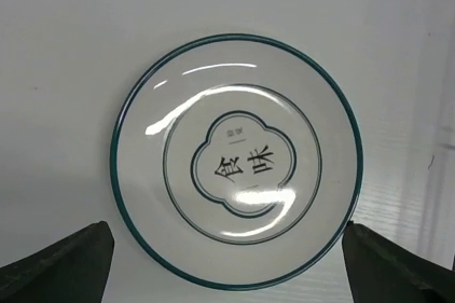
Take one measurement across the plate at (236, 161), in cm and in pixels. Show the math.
Actual size ~ 18.5 cm
Opposite edges: (110, 162), (361, 162)
Size in the image = 361 - 110 = 251 px
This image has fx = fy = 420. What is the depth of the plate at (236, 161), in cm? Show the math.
Distance = focal length * actual size / size in the image = 420 * 18.5 / 251 = 31.0 cm
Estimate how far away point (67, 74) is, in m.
0.29
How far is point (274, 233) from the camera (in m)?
0.32
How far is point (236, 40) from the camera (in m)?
0.31
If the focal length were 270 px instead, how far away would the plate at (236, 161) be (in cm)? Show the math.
Distance = focal length * actual size / size in the image = 270 * 18.5 / 251 = 19.9 cm
